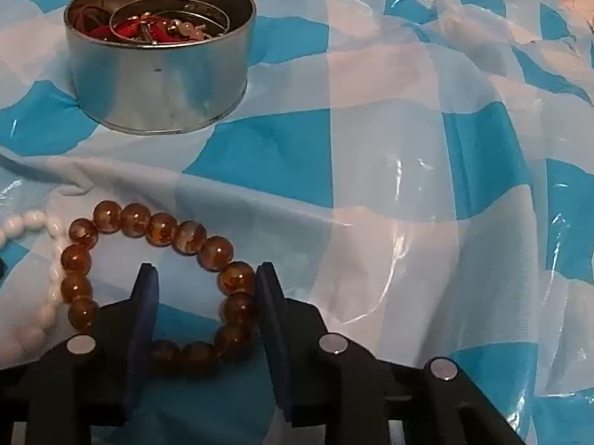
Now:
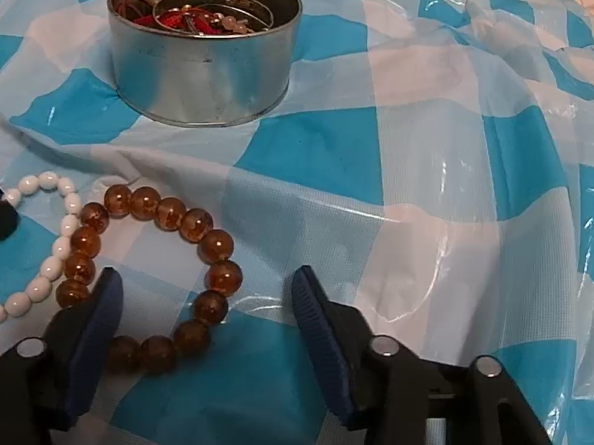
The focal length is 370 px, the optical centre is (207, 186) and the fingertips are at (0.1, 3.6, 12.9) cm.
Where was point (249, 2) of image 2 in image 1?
[207, 7]
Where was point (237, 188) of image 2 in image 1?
[186, 194]
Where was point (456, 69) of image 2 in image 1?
[415, 68]
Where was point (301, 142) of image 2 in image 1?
[254, 147]
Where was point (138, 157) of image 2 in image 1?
[90, 167]
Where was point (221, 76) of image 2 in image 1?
[173, 84]
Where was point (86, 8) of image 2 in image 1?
[49, 19]
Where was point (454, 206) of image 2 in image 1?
[411, 206]
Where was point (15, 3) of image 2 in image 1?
out of view
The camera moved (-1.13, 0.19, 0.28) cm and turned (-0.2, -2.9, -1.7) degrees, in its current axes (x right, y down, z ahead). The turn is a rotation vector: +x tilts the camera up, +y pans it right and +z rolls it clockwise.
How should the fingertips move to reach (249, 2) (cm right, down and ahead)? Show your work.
In image 1: (207, 7)
Lens distortion: too large to triangulate
Estimated depth ~ 19.6 cm
Right of the camera ~ 2.5 cm
Down from the camera ~ -10.8 cm
Offset = (right, down, depth) - fingertips = (2.5, -10.8, 19.6) - (0.1, 3.6, 12.9) = (2.4, -14.4, 6.7) cm
If I closed now, would that point be between the fingertips? no
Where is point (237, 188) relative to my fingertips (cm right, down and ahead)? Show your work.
In image 1: (186, 194)
Lens distortion: small
Without the rotation = (186, 194) rotated by (0.2, 2.9, 1.7) degrees = (205, 192)
Shift in x = 205 - 237 = -32 px
Pixels from centre = 205 - 207 = -2 px
Depth = (focal length * move right - pixels from centre * move ahead) / shift = (370 * (-1.13) - (-2) * 0.28) / (-32) = (-418.1 - (-0.56)) / (-32) = -417.54 / (-32) = 13.0 cm
Right of the camera = (x - centre x) * depth / focal length = (237 - 207) * 13.0 / 370 = 1.1 cm
Down from the camera = (y - centre y) * depth / focal length = (188 - 186) * 13.0 / 370 = 0.1 cm
Offset = (right, down, depth) - fingertips = (1.1, 0.1, 13.0) - (0.1, 3.6, 12.9) = (1.0, -3.5, 0.1) cm
If I closed now, would that point be between the fingertips? no
